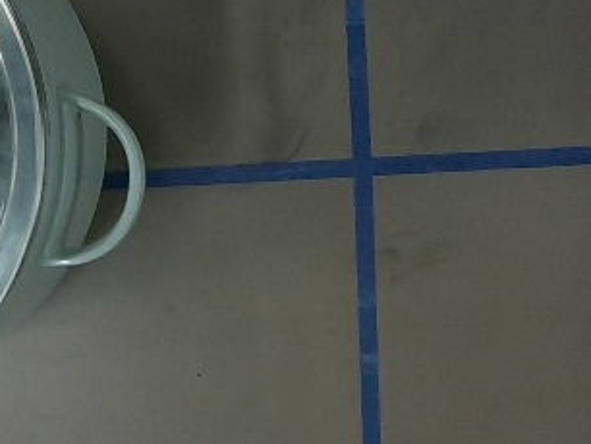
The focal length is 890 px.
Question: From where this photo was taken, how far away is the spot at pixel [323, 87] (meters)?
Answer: 0.470 meters

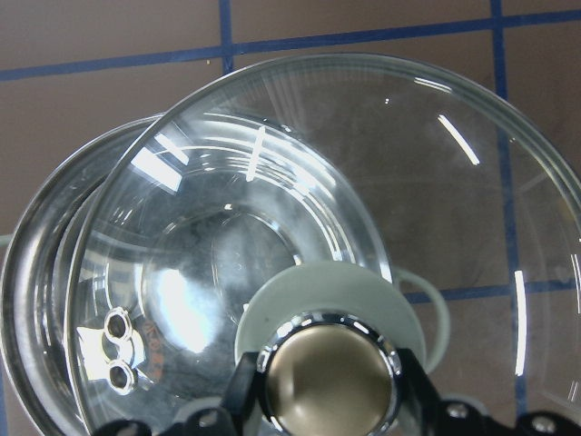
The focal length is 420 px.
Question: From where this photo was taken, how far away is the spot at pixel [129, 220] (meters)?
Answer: 0.221 meters

